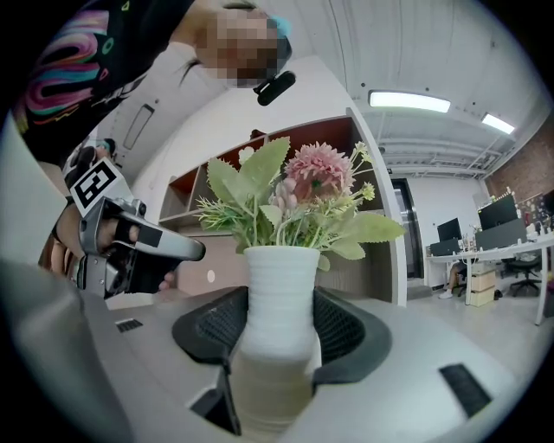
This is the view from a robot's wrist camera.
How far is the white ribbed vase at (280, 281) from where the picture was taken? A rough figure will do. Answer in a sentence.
The photo places the white ribbed vase at (280, 281) at a depth of 82 millimetres.
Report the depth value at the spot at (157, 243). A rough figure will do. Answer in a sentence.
As far as I can tell, the spot at (157, 243) is 102 millimetres from the camera.
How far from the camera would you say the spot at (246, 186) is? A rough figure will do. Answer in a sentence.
Relative to the camera, the spot at (246, 186) sits at a depth of 102 millimetres.
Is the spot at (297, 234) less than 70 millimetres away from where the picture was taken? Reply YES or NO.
NO.
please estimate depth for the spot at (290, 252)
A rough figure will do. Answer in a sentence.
The camera is separated from the spot at (290, 252) by 83 millimetres.
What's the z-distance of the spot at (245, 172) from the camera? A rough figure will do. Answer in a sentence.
The distance from the camera to the spot at (245, 172) is 102 millimetres.
